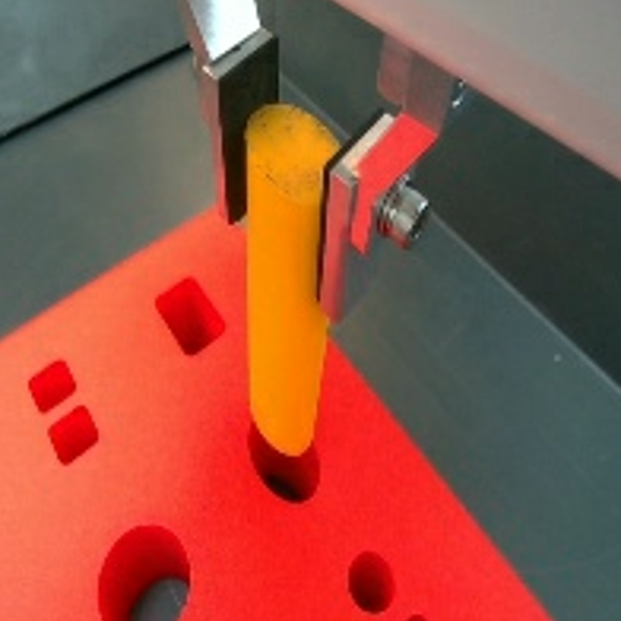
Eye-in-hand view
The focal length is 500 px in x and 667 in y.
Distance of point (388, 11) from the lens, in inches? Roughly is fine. 3 in
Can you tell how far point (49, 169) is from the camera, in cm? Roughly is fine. 37 cm
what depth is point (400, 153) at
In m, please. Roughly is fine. 0.11 m
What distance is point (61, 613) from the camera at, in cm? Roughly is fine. 17 cm
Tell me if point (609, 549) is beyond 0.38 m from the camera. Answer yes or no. No
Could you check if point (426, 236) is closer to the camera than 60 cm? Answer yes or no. Yes
